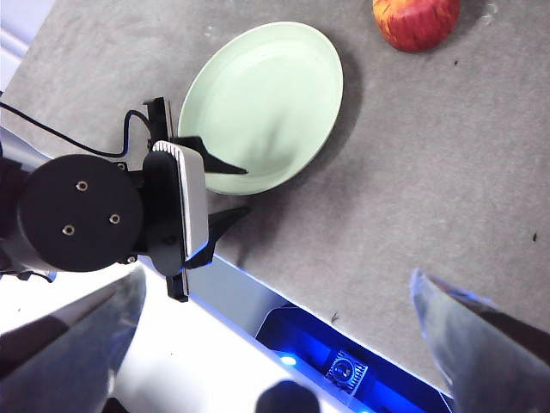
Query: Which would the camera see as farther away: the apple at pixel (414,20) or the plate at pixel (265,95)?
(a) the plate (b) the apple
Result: a
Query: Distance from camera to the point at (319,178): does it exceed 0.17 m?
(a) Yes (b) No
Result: a
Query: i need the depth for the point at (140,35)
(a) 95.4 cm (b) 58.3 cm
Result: b
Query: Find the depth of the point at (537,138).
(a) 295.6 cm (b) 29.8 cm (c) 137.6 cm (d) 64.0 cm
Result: b
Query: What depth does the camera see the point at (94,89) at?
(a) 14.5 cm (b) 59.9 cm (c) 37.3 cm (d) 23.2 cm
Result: b
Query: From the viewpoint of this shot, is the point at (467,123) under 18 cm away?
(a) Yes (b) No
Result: b
